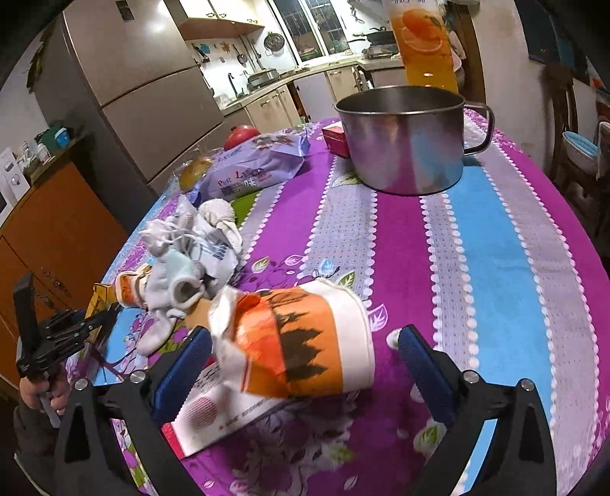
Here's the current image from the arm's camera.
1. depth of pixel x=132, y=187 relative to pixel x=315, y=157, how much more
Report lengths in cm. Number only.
33.3
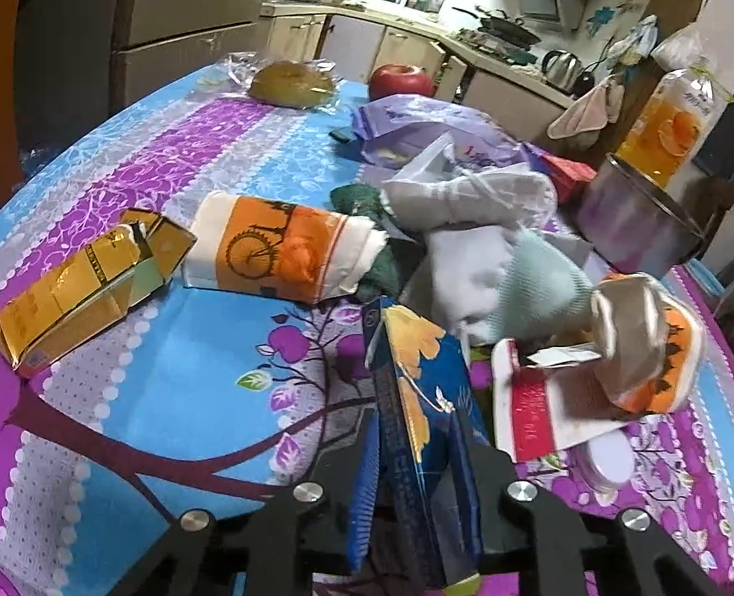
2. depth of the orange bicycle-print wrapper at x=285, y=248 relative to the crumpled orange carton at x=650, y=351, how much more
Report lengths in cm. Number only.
4.3
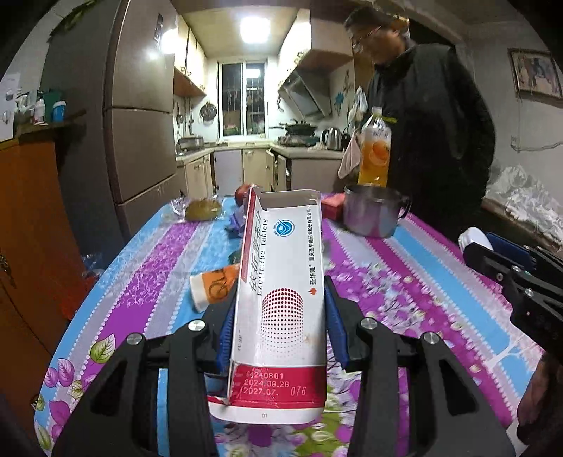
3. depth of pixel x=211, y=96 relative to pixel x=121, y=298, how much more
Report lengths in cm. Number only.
251.2
